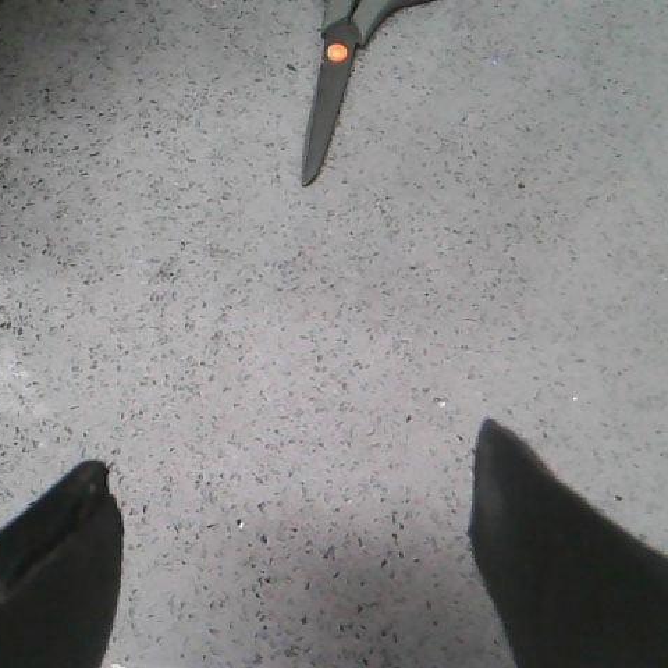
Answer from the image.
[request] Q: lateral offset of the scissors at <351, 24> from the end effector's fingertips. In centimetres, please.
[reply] Right: 2.8cm
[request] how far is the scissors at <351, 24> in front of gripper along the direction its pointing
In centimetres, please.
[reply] 28.2cm
